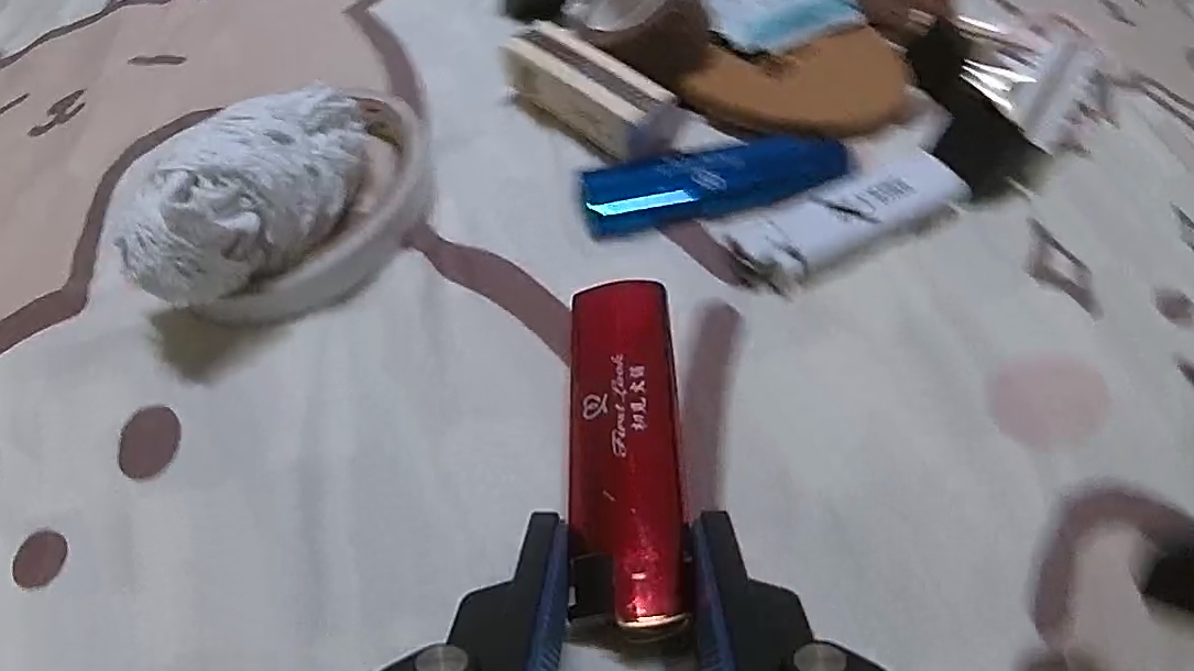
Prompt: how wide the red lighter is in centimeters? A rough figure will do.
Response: 2

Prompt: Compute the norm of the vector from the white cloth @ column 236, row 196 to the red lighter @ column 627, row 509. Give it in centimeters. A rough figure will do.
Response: 11

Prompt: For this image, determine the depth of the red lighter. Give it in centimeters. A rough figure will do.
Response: 12

